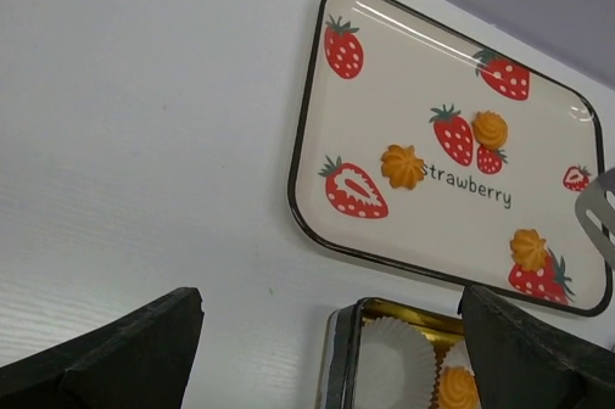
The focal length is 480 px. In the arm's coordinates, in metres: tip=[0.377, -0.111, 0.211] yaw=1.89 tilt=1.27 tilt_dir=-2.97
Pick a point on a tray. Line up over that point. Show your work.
Tray: at (316, 116)
Going straight down, the gripper lands at: (214, 360)
Error right in the picture ~ 0.062 m
Error up in the picture ~ 0.201 m
Picture right, in the arm's axes = (cos(yaw), sin(yaw)) = (cos(1.89), sin(1.89)) = (-0.314, 0.949)
Picture up, in the arm's axes = (-sin(yaw), cos(yaw)) = (-0.949, -0.314)
Move = error right * picture right + error up * picture up = 0.062 * (-0.314, 0.949) + 0.201 * (-0.949, -0.314) = (-0.210, -0.004) m
Goal = tip + move = (0.377, -0.111) + (-0.210, -0.004) = (0.167, -0.115) m
Distance to move = sqrt((-0.210)**2 + (-0.004)**2) = 0.210 m
Already lined up (within 0.02 m)? 0.210 >= 0.02, so no
